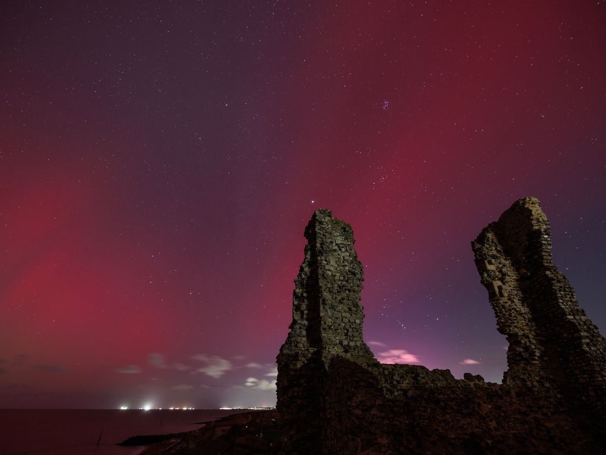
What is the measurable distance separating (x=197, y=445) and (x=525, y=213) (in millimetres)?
37432

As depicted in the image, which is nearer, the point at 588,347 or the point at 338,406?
the point at 338,406

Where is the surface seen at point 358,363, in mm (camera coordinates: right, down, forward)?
(1261, 3162, 6483)

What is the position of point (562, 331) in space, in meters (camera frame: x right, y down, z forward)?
(8.58, 3.48, 9.61)

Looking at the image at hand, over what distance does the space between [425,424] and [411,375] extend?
93 cm

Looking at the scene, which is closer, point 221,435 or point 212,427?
point 221,435

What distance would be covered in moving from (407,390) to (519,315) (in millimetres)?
6737

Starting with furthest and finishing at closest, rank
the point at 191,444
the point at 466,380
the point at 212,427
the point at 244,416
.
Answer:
1. the point at 244,416
2. the point at 212,427
3. the point at 191,444
4. the point at 466,380

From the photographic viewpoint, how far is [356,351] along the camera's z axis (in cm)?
844

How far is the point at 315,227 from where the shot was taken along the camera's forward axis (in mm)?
10121

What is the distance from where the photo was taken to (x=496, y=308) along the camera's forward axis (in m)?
10.7

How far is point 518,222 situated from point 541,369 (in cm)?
541

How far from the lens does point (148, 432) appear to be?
2596 inches

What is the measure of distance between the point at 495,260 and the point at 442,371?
6.52 m

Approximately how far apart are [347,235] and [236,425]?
41.5 m

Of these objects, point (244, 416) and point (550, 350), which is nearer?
point (550, 350)

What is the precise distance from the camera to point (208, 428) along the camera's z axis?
151 ft

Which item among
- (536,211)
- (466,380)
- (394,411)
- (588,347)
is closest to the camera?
(394,411)

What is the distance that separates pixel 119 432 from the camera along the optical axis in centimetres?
6787

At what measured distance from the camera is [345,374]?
244 inches

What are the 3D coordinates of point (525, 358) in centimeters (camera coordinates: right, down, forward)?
(735, 437, 956)

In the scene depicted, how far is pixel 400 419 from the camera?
5947mm

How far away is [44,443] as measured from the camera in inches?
1829
